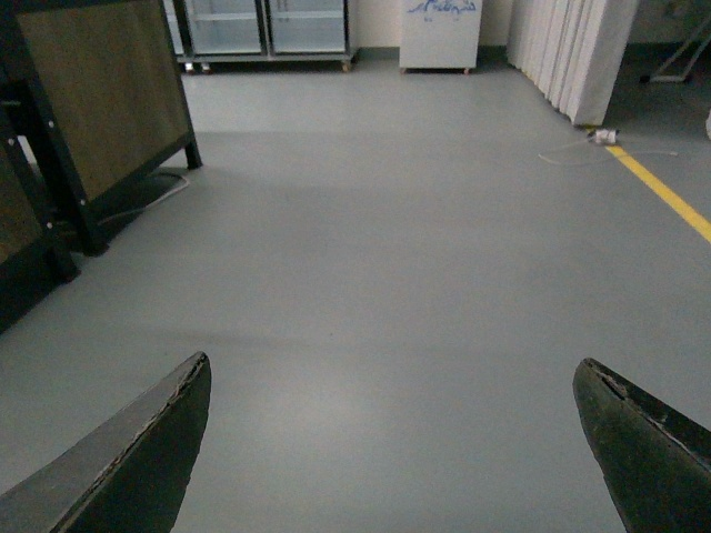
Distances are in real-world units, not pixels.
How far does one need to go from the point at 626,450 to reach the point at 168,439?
0.08 m

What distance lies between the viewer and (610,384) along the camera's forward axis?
87 millimetres

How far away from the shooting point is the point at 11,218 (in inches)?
36.27

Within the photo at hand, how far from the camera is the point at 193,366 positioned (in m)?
0.09

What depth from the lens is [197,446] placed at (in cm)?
9.1

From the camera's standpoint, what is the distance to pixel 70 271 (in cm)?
107.2

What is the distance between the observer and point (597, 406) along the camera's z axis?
3.55 inches

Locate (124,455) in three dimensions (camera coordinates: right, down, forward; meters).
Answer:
(-0.036, 0.028, 0.068)

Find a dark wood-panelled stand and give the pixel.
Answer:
[101, 100]

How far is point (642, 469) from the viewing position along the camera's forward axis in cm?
7.8

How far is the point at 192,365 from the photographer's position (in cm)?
9.0

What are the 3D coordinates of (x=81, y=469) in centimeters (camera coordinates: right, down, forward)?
(-4.0, 2.9, 6.5)
